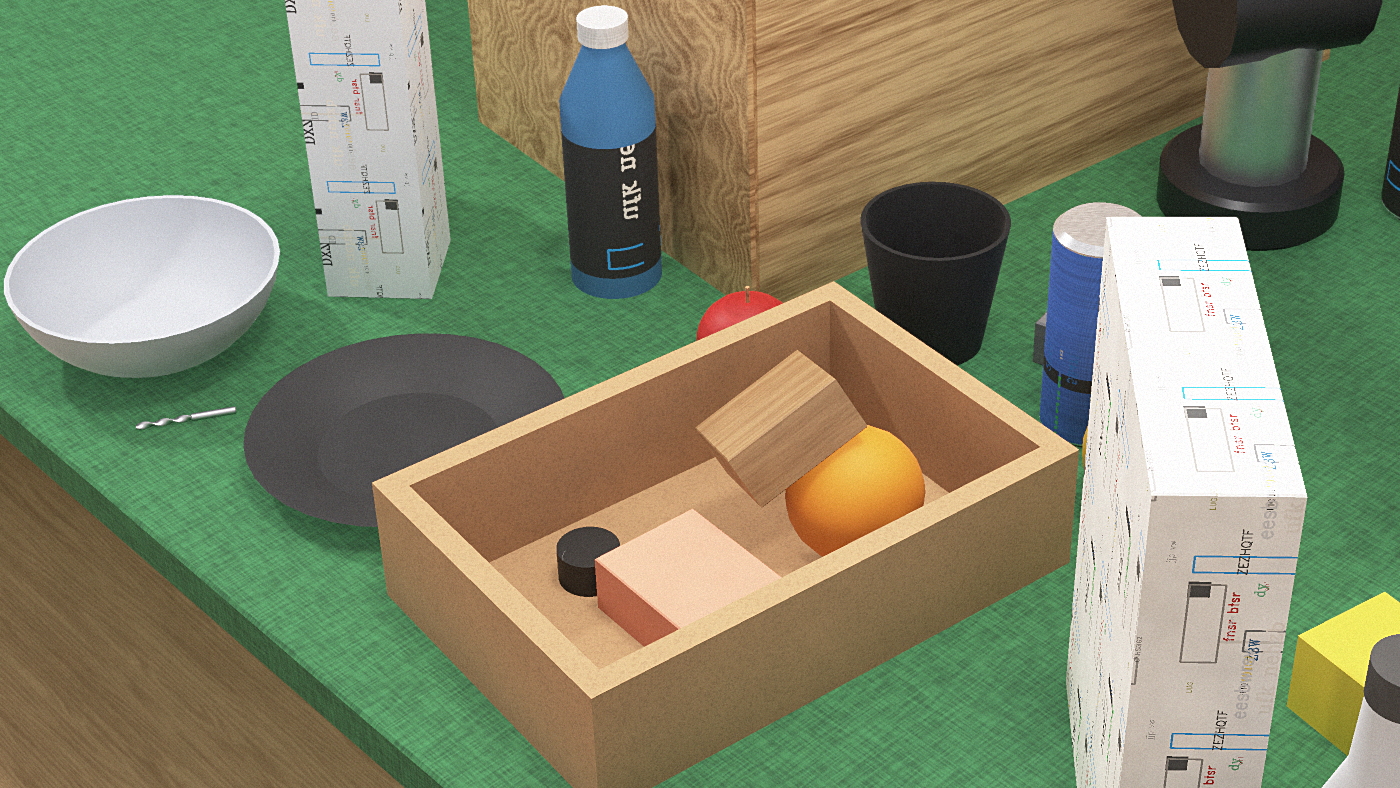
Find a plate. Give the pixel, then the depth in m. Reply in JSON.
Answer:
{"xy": [383, 416], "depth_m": 1.351}

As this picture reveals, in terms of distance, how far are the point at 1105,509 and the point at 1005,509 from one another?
0.602 ft

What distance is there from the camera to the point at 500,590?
3.656 feet

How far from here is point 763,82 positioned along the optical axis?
4.402 feet

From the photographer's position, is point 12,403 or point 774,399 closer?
point 774,399

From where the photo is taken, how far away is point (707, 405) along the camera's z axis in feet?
4.23

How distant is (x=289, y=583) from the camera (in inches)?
48.76

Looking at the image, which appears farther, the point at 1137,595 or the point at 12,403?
the point at 12,403

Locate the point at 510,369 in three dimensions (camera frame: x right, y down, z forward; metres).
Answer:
(-0.111, -0.014, 1.365)

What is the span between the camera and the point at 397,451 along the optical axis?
1323 mm

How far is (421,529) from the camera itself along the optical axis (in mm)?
1153

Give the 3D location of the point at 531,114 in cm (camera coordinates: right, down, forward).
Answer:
(-11.3, -18.8, 157.0)

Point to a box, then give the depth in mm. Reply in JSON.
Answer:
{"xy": [1181, 517], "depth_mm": 852}

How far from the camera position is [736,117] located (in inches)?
53.67

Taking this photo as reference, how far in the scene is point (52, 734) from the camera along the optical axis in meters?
2.04

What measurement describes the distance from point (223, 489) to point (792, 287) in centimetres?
37.0

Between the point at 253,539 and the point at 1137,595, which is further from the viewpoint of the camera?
the point at 253,539

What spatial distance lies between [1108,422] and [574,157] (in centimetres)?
50.7

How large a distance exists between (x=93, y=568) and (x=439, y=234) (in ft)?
2.95
